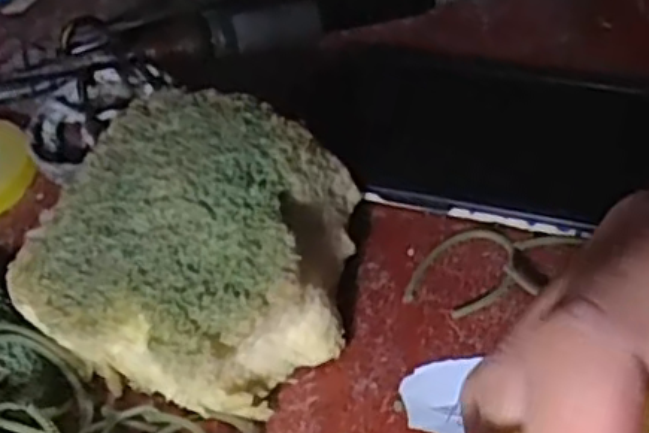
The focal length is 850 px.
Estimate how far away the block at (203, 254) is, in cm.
28.9
